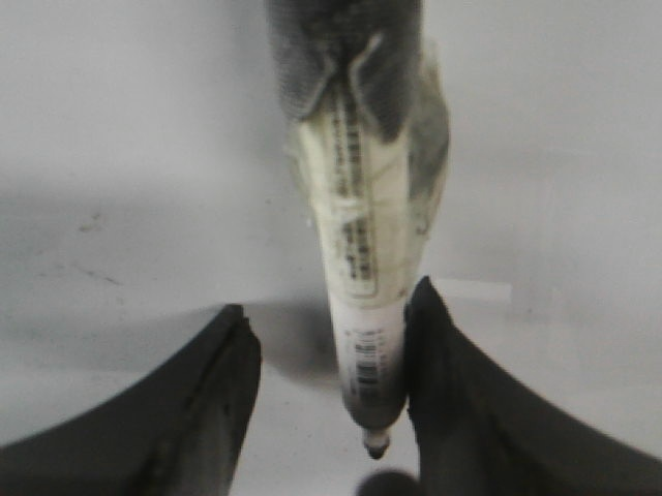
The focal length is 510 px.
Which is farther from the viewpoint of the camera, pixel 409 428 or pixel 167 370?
pixel 409 428

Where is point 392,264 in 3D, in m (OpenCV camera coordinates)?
(0.010, 0.007, 0.087)

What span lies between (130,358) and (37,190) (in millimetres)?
49

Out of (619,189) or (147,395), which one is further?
(619,189)

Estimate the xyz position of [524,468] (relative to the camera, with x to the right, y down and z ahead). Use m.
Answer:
(0.023, 0.029, 0.061)

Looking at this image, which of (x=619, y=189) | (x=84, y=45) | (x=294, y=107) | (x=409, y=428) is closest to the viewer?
(x=294, y=107)

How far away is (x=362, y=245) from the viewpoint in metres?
0.082

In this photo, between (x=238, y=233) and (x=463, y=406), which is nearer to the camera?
(x=463, y=406)

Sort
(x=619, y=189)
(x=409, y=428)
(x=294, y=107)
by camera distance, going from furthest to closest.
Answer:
(x=409, y=428)
(x=619, y=189)
(x=294, y=107)

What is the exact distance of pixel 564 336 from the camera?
5.36 inches

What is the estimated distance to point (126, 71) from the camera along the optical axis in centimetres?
9.5

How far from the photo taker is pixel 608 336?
0.137 meters

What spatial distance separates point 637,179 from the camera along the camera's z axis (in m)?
0.112

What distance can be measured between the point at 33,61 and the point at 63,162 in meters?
0.020

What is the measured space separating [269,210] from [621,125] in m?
0.075

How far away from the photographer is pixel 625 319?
13.4 centimetres

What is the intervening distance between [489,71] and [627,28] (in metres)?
0.025

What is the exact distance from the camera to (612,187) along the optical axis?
4.44 inches

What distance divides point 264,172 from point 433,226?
40 mm

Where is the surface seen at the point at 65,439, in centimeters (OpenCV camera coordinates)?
(-3.5, 2.8, 6.8)

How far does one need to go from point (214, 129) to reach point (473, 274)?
0.069 m

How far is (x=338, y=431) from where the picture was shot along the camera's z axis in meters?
0.147

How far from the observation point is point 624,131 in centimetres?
10.6
